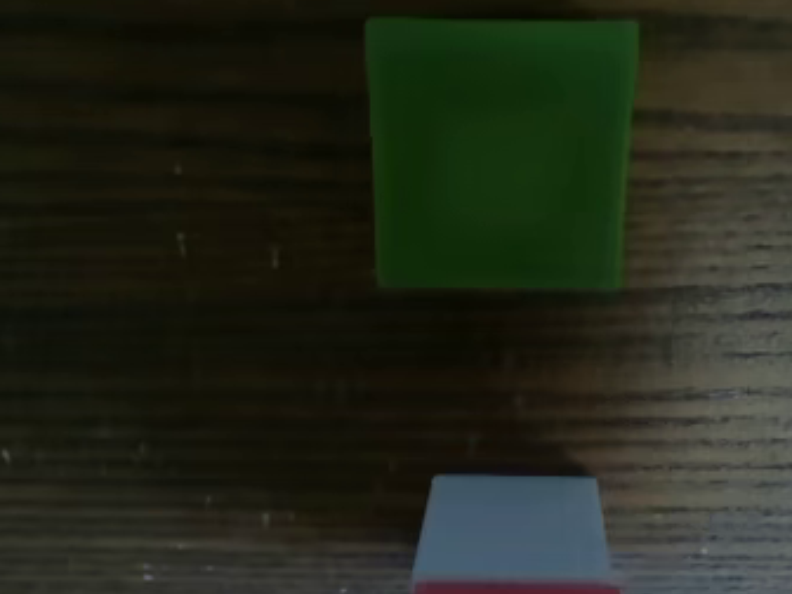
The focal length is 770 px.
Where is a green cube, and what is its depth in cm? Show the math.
Pixel: (498, 93)
Endpoints: (374, 153), (629, 156)
Apparent size = sqrt((629 - 374)^2 + (156 - 153)^2) = 255 px
Actual size: about 2.5 cm
Depth = focal length * actual size / apparent size = 770 * 2.5 / 255 = 7.5 cm
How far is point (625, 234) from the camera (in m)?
0.10
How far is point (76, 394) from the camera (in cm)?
11.5
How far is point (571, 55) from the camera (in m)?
0.07
